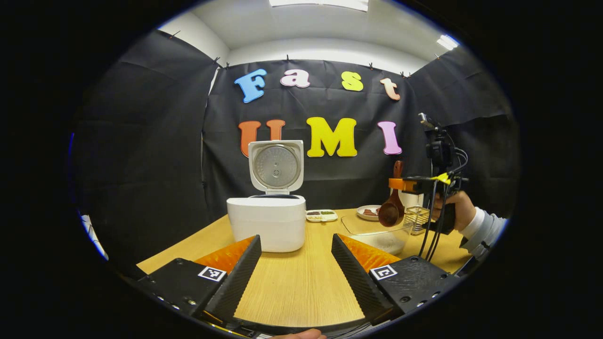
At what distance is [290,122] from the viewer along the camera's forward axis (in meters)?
0.904

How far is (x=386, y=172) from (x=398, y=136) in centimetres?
31.8

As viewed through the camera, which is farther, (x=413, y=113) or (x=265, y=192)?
(x=413, y=113)

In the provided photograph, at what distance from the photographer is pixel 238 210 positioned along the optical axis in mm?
341

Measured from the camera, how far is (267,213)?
34.4 cm

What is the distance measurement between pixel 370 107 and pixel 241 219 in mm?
1074

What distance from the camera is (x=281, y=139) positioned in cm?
90.8

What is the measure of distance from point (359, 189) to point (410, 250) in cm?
64.5

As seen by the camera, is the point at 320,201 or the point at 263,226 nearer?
the point at 263,226

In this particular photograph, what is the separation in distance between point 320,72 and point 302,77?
0.506 ft

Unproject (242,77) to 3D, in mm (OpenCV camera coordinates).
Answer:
(-445, -823, 866)

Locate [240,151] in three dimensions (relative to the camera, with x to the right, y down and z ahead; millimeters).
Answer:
(-389, -154, 900)

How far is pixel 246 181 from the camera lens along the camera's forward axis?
2.962 ft

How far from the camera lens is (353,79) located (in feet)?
2.903

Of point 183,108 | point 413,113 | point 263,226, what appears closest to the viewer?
point 263,226

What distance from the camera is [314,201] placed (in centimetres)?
93.0

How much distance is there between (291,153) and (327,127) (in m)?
0.453

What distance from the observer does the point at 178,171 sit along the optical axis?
0.647 m

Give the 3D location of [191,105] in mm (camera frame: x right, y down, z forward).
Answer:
(-689, -477, 666)

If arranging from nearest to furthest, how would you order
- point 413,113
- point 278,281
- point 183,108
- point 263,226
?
point 278,281, point 263,226, point 183,108, point 413,113

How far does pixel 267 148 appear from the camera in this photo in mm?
578

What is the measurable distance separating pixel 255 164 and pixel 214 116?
0.628m

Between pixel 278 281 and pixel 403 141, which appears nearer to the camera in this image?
pixel 278 281
